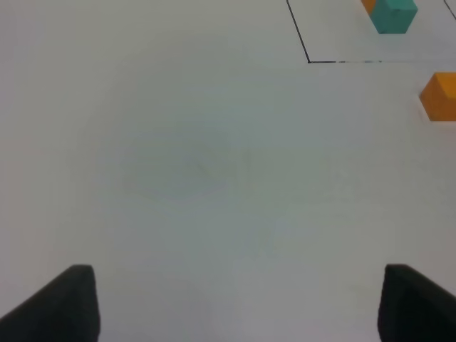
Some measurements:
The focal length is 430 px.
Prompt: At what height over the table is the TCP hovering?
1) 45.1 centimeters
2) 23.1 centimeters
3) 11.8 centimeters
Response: 2

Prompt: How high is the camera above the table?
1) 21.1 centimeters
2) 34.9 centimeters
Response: 2

